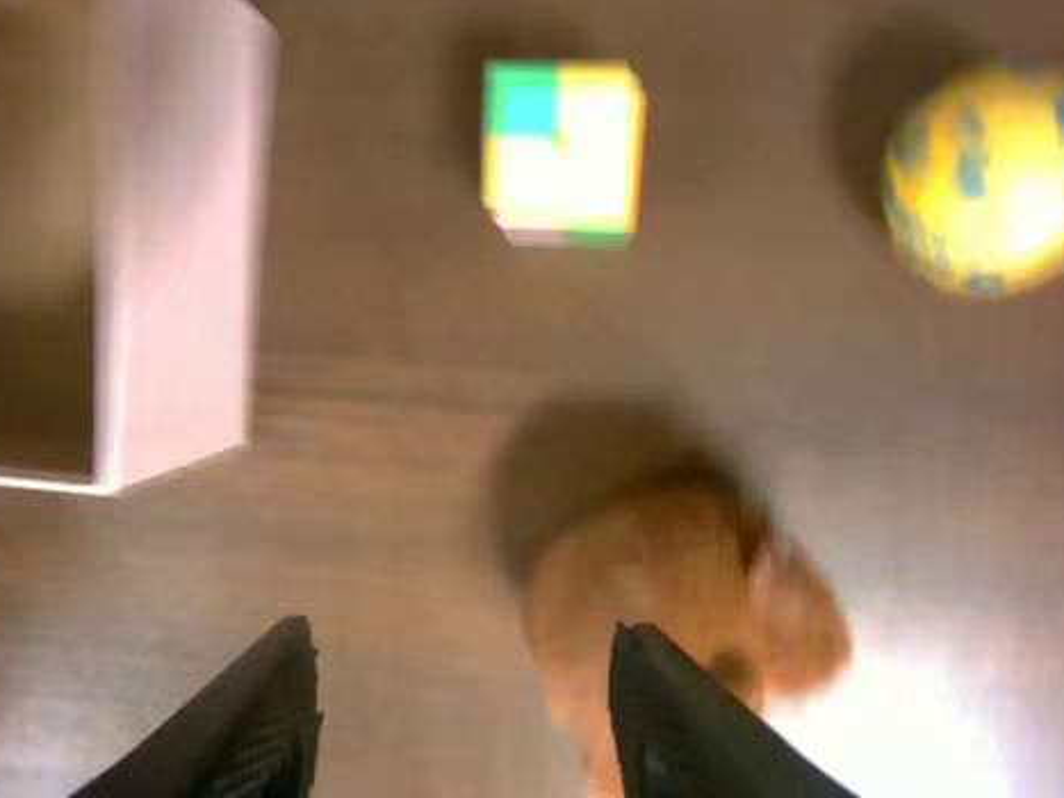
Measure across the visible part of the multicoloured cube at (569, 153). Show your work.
True size ≈ 5.5 cm
Opposite edges: (486, 153), (641, 153)
Apparent size = 641 - 486 = 155 px
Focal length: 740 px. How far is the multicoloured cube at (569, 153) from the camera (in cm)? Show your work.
Distance = focal length · true size / apparent size = 740 · 5.5 / 155 = 26.3 cm
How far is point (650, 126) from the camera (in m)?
0.305
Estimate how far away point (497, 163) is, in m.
0.265
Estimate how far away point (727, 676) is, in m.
0.244
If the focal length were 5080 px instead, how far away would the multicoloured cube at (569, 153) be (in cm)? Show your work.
Distance = focal length · true size / apparent size = 5080 · 5.5 / 155 = 180.3 cm
